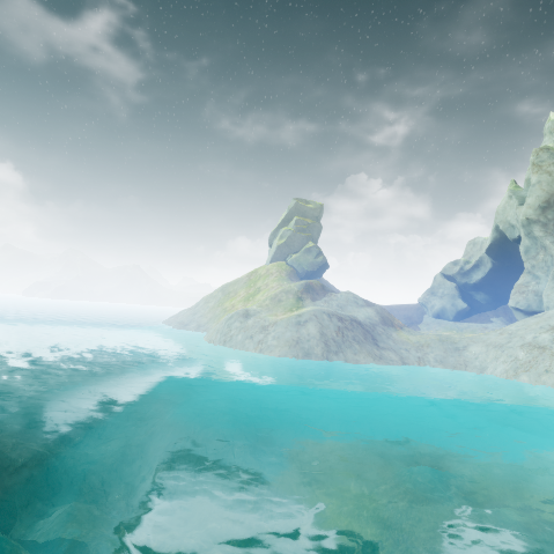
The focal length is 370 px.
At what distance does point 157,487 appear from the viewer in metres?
23.6

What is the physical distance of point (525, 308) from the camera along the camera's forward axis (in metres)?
47.5

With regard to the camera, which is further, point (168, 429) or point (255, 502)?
point (168, 429)

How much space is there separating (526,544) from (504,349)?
21120mm

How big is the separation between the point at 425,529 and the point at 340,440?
24.8 feet

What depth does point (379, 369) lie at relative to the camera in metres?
34.1

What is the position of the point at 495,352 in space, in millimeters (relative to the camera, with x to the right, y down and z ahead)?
(19363, 6548, 36168)

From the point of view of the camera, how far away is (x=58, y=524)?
1817 centimetres

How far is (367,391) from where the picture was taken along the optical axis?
30.0 metres

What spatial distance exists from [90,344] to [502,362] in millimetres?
54774

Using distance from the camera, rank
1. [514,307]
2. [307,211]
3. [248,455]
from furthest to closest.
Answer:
[307,211] → [514,307] → [248,455]

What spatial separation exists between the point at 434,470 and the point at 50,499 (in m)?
21.8

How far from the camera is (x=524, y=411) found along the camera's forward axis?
99.2ft

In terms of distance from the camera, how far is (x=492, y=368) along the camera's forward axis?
34986 millimetres

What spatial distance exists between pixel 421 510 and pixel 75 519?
1693 cm

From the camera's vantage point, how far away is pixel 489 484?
2280 centimetres

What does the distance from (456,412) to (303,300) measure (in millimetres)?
19842

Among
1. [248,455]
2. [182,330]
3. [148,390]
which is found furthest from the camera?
[182,330]

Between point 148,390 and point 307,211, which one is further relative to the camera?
point 307,211

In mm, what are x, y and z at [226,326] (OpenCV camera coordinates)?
(-5836, 5366, 41127)

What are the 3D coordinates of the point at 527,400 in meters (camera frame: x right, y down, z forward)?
(18.57, 9.09, 30.79)

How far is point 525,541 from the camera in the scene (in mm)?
17598

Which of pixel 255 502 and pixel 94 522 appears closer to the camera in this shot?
pixel 94 522
